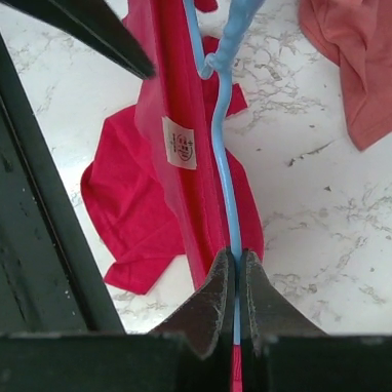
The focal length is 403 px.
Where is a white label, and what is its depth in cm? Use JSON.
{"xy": [179, 147], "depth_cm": 21.4}
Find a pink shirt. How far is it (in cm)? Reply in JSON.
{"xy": [360, 39], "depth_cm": 51.8}
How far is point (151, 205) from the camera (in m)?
0.487
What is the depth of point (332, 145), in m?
0.530
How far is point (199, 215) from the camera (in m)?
0.211
